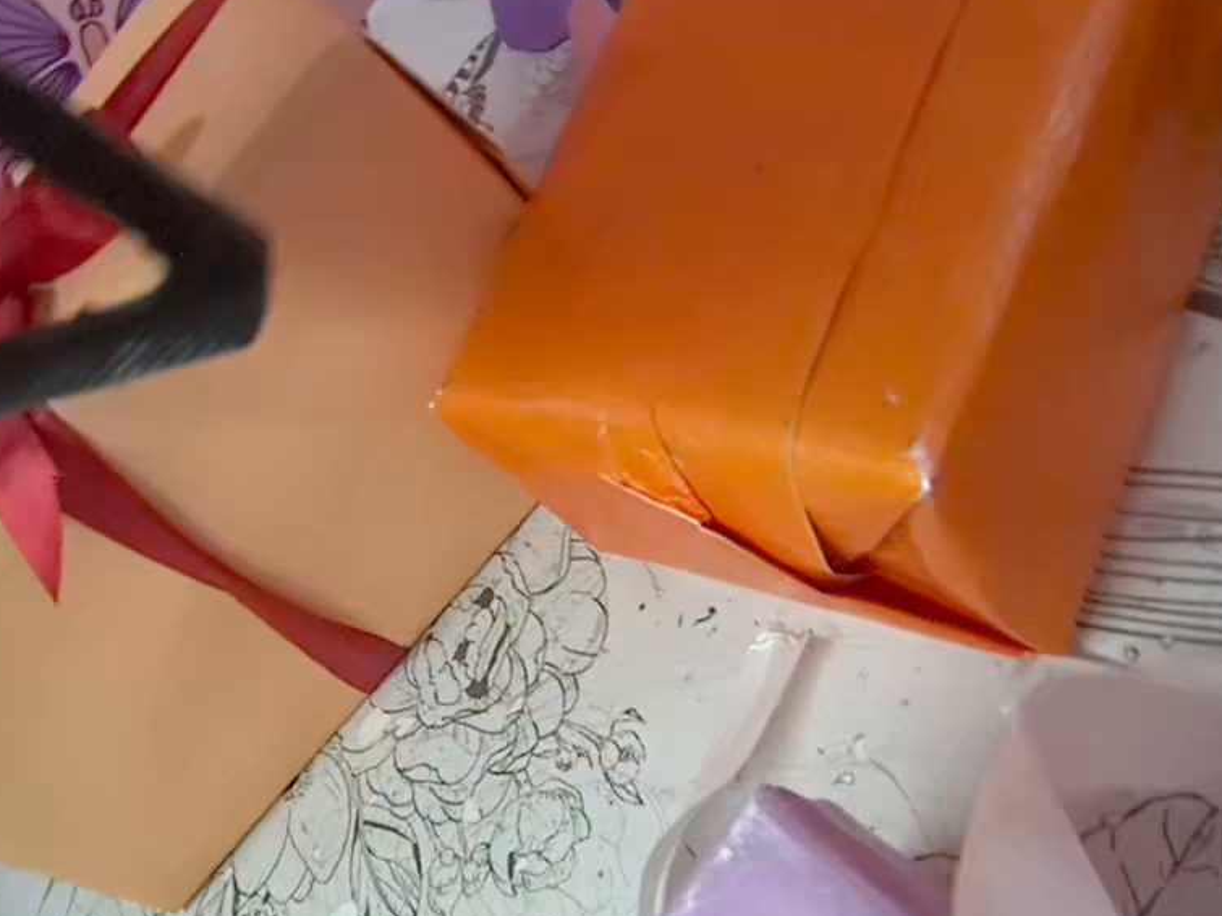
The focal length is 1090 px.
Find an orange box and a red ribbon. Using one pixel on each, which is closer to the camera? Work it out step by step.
Orange box: pixel (847, 274), depth ≈ 19.7 cm
Red ribbon: pixel (47, 476), depth ≈ 25.9 cm
Comparison: 19.7 < 25.9
Closer: orange box
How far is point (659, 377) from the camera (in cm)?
21.6
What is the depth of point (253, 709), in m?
0.332
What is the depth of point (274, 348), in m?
0.265
